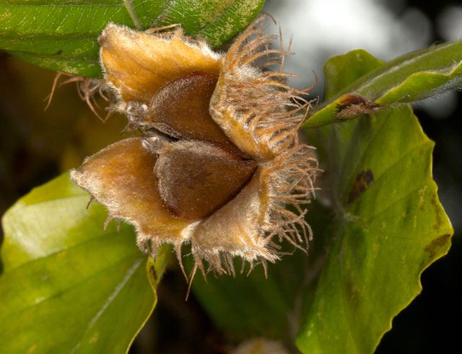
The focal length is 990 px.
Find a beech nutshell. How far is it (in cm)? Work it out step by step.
Pixel: (203, 147)
Opposite edges: (123, 26), (266, 268)
Size in the image = sqrt((266 - 123)**2 + (268 - 26)**2) = 281 px
Real size ~ 3.4 cm
Distance = focal length * real size / size in the image = 990 * 3.4 / 281 = 12.0 cm
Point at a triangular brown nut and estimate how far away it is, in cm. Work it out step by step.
Pixel: (199, 177)
Opposite edges: (158, 182), (254, 171)
Size in the image = sqrt((254 - 158)**2 + (182 - 171)**2) = 97 px
Real size ~ 1.2 cm
Distance = focal length * real size / size in the image = 990 * 1.2 / 97 = 12.2 cm
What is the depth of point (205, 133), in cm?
12.2
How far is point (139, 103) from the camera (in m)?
0.12
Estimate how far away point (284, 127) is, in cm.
12.1
